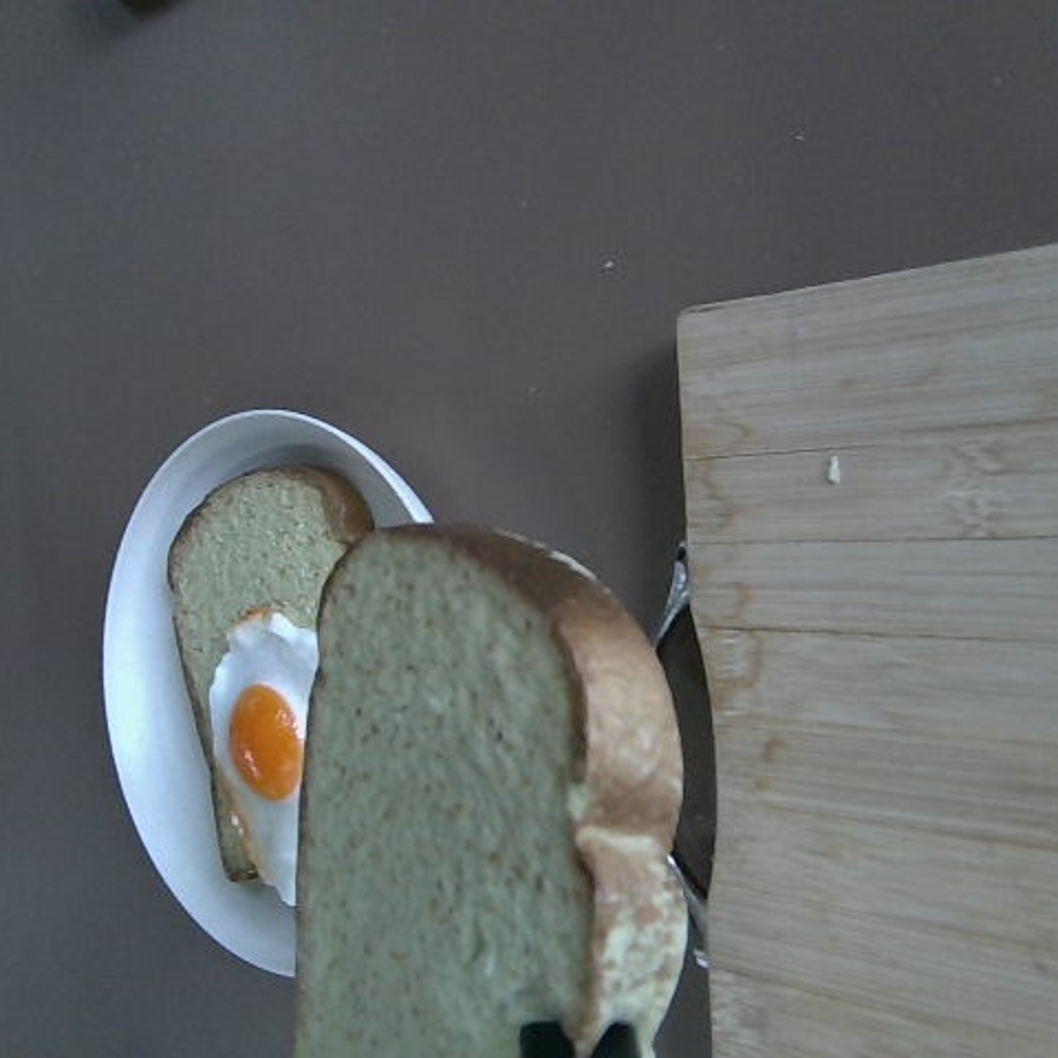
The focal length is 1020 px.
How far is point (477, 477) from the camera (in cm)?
34.1
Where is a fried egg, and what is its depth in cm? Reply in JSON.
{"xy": [258, 695], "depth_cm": 36.3}
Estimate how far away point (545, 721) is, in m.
0.133
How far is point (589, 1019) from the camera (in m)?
0.123
